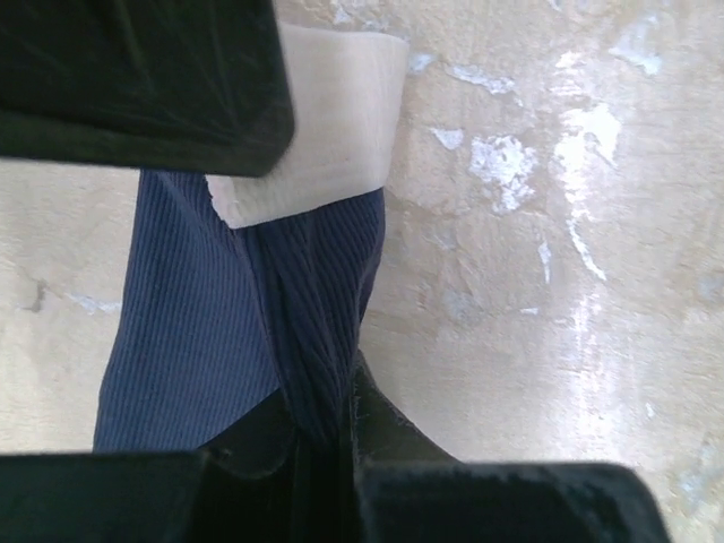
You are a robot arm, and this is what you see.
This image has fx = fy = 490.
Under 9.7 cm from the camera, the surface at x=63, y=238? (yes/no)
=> No
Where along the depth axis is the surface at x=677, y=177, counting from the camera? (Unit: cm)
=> ~15.0 cm
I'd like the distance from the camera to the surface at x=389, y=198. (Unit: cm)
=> ~16.0 cm
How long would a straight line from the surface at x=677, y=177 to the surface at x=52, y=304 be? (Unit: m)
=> ~0.217 m
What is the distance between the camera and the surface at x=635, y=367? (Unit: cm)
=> ~16.1 cm
